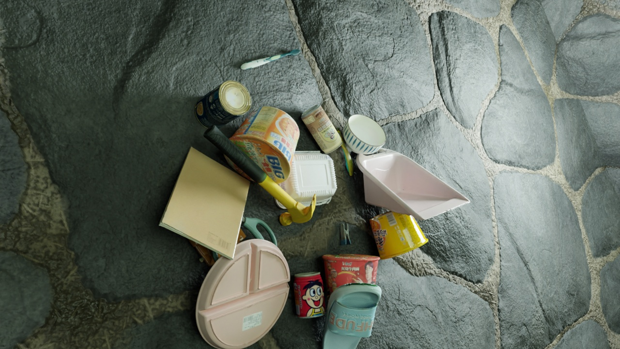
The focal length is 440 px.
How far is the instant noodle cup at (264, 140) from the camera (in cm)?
96.0
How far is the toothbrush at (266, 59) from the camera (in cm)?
108.8
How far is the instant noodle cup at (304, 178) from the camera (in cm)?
106.7
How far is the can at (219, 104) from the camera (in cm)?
92.2
